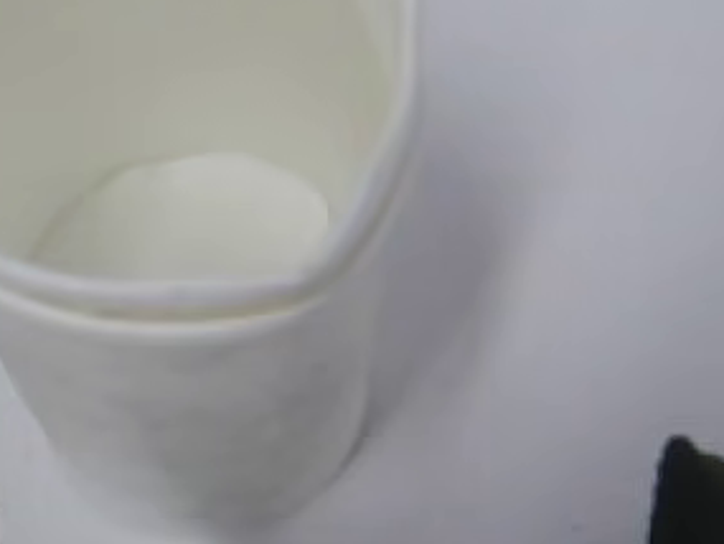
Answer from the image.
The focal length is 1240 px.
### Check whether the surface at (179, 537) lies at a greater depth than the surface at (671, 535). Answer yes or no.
Yes

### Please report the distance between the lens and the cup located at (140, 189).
0.22 m

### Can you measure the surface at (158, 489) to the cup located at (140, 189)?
0.06 m

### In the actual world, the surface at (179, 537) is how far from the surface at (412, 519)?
0.04 m

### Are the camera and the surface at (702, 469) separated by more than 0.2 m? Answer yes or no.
No

